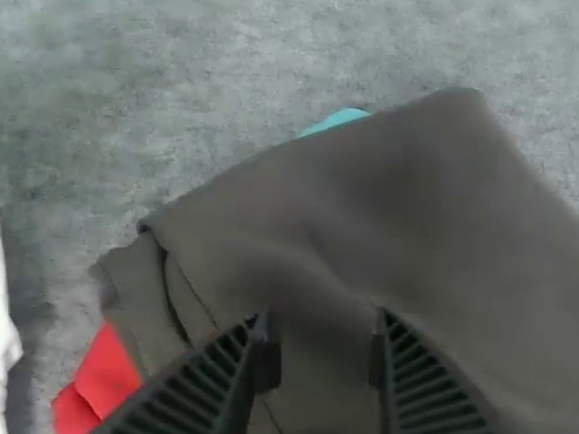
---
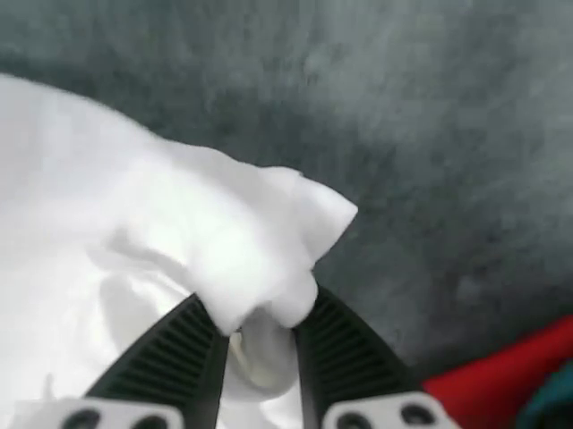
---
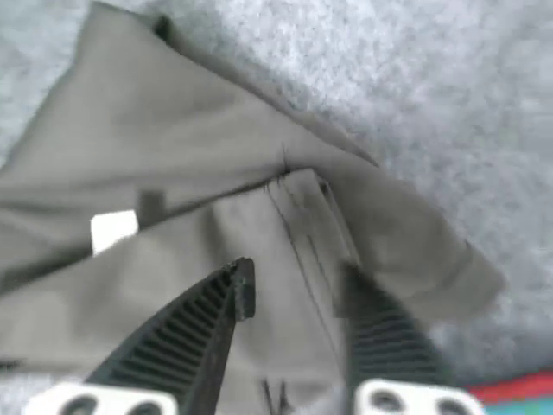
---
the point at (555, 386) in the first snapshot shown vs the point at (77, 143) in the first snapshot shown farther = The point at (77, 143) in the first snapshot shown.
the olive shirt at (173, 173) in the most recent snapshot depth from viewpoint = 6 inches.
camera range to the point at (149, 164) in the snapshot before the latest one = 5 inches.
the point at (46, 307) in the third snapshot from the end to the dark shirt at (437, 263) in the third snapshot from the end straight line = 7 inches.
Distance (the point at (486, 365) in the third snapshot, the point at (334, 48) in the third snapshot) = 7 inches.
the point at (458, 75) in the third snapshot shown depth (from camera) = 6 inches.
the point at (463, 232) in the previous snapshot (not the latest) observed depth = 7 inches.
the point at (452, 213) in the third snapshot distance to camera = 7 inches.
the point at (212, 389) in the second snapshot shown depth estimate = 4 inches.
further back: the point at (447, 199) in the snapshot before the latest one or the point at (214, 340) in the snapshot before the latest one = The point at (447, 199) in the snapshot before the latest one.
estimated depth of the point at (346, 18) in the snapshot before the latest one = 7 inches.
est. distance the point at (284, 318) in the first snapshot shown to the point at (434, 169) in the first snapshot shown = 4 inches.
